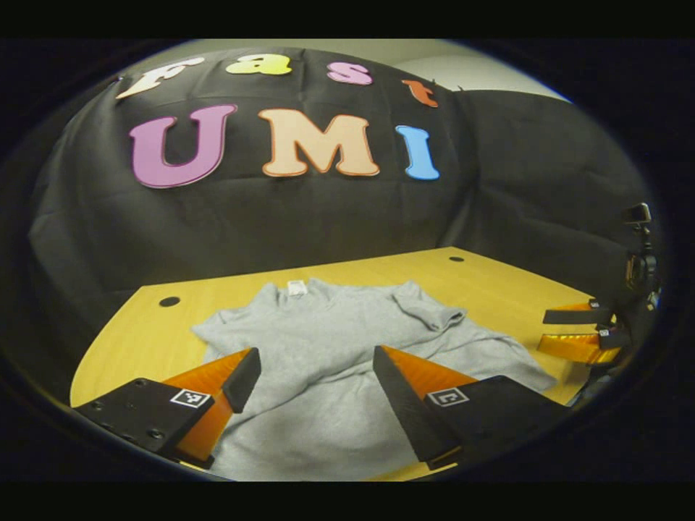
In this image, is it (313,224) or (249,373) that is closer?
(249,373)

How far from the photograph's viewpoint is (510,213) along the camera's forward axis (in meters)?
0.84

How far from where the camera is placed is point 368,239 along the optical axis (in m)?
0.77

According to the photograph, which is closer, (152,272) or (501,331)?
(501,331)

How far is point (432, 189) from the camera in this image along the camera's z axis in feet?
2.65

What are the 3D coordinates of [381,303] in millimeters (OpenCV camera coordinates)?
(71, 100, 465)

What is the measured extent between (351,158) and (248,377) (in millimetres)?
716

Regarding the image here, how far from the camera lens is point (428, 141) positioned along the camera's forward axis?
29.29 inches

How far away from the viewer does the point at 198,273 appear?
0.61 meters

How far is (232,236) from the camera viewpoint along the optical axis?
62.2cm

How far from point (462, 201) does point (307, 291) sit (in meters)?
0.79

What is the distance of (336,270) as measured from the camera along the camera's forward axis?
2.275 ft

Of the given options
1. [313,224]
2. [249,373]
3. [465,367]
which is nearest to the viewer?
[249,373]

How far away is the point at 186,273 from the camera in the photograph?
0.59m

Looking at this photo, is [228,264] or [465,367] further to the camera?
[228,264]

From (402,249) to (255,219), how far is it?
51.9 centimetres

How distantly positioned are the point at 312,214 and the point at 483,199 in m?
0.77

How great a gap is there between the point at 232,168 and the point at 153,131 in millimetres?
309

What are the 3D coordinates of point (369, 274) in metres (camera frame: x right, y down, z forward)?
(0.065, 0.046, 0.671)

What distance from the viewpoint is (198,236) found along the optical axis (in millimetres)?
580

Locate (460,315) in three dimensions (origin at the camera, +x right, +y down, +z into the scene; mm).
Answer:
(211, 112, 380)

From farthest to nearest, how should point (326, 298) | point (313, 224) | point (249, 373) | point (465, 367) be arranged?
1. point (313, 224)
2. point (326, 298)
3. point (465, 367)
4. point (249, 373)

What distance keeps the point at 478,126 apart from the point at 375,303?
1.06 metres
